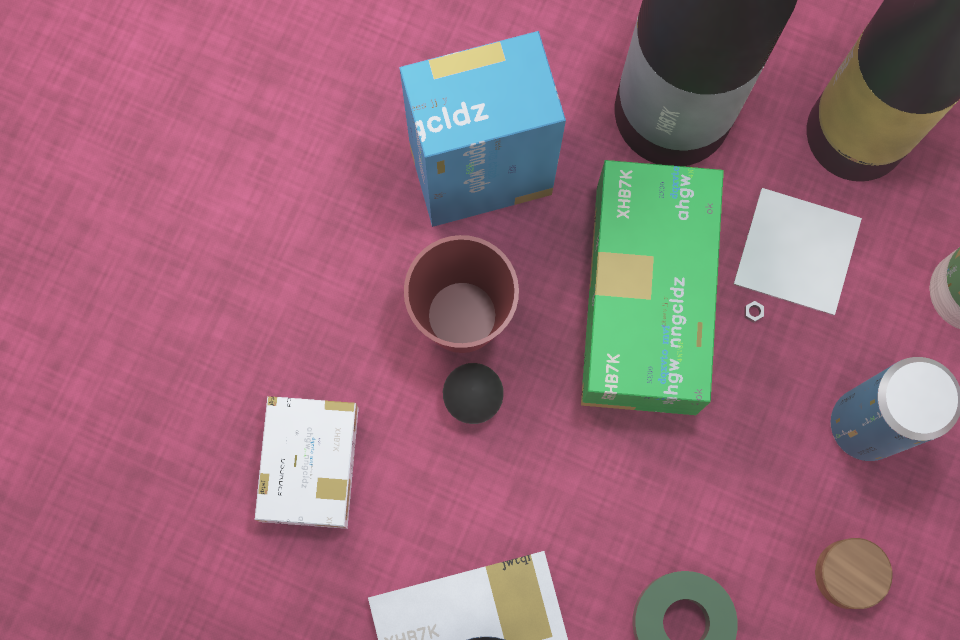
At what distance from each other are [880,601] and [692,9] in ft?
1.458

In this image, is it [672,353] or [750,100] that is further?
[750,100]

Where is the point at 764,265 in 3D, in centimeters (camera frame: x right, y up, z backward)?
(20.7, 4.0, -107.7)

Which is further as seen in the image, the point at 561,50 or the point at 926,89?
the point at 561,50

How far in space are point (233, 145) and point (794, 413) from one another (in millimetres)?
453

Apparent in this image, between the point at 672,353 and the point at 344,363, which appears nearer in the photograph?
the point at 672,353

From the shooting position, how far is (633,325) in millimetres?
1002

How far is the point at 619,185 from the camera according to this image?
102.1 centimetres

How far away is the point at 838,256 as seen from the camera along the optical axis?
1.079 m

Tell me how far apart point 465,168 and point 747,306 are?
0.243 meters

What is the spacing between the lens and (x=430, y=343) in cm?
106.8

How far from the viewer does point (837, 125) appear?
102.7 centimetres

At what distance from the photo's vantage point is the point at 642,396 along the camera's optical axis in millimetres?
994

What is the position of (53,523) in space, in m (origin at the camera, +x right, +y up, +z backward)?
(-0.299, -0.143, -1.042)

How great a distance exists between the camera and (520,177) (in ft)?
3.352

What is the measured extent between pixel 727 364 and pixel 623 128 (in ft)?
0.615

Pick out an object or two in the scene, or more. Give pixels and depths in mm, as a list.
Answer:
- cylinder [853,573]: 1015 mm
- box [653,288]: 1007 mm

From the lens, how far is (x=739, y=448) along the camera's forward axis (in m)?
1.054
